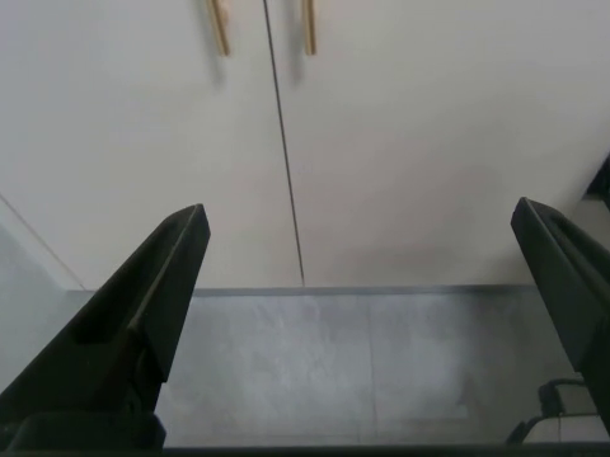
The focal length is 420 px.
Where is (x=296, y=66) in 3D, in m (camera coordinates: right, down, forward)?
(-0.008, -0.162, 0.414)

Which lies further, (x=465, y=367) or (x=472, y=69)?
(x=465, y=367)

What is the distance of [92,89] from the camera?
443mm

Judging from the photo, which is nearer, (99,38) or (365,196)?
(99,38)

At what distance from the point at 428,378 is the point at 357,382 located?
0.125 meters

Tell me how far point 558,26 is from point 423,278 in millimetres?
428

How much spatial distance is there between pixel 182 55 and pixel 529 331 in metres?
0.738

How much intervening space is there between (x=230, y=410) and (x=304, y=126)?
1.625ft

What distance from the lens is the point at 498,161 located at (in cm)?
49.9

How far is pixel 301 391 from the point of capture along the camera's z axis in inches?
27.98

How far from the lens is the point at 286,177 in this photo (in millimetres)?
530

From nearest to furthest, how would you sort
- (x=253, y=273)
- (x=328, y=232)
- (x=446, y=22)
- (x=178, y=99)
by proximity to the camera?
(x=446, y=22) → (x=178, y=99) → (x=328, y=232) → (x=253, y=273)

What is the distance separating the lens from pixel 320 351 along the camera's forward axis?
2.477 feet

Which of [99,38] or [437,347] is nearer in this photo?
[99,38]

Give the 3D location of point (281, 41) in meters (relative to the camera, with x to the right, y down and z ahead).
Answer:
(-0.022, -0.178, 0.394)

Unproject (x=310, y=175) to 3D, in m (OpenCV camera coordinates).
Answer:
(0.007, -0.067, 0.527)

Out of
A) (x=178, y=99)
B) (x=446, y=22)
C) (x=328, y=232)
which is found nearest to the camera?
(x=446, y=22)

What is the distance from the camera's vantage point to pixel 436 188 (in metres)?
0.538

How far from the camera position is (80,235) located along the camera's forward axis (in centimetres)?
62.9

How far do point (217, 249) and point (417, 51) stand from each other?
1.330ft

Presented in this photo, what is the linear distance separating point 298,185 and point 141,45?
23.4 centimetres

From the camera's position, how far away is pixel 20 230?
0.627m

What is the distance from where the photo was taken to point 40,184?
1.816ft
